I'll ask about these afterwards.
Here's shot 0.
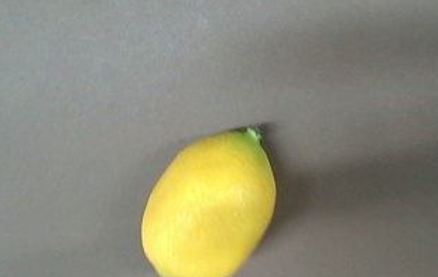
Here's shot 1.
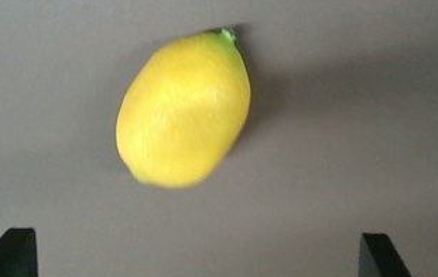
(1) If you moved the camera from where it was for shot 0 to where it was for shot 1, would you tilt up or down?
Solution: down
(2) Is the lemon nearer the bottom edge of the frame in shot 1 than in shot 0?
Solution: no
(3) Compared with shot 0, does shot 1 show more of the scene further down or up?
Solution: down
